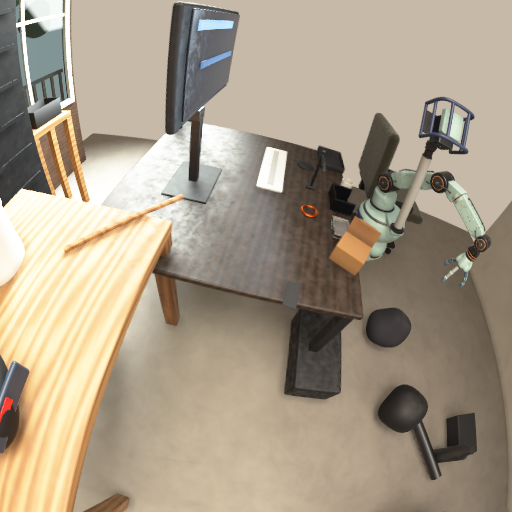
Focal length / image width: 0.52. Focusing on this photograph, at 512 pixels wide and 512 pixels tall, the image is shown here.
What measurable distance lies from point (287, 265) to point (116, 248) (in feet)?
2.412

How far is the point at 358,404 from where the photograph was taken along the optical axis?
152.4 cm

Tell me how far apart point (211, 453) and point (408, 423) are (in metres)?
1.181

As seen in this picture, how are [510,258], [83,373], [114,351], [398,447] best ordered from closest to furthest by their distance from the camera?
[83,373], [114,351], [398,447], [510,258]

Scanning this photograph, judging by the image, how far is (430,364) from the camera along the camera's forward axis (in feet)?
5.871

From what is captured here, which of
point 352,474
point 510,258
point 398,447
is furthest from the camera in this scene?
point 510,258

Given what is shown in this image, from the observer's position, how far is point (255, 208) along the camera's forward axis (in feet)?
4.655

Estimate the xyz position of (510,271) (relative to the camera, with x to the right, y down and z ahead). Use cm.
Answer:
(284.3, 17.3, 200.1)

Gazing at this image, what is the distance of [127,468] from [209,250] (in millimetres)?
1325

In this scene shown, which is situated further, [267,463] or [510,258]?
[510,258]

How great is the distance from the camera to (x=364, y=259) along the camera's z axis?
118.9 centimetres

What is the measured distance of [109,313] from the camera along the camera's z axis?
0.736 meters

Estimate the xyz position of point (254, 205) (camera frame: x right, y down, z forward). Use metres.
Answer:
(-0.008, -0.275, 1.434)

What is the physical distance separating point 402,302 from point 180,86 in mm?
2357

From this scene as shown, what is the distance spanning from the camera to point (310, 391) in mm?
1362

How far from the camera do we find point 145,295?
1.762 meters

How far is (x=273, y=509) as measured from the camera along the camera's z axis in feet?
3.354

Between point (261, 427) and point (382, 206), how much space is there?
1496mm

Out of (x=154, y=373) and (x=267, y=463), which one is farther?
(x=154, y=373)

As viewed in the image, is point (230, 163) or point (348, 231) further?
point (230, 163)

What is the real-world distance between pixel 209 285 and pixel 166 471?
44.04 inches

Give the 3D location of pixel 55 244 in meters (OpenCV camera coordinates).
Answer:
(-0.790, -0.045, 0.842)

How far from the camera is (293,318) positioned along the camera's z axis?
1.795 m
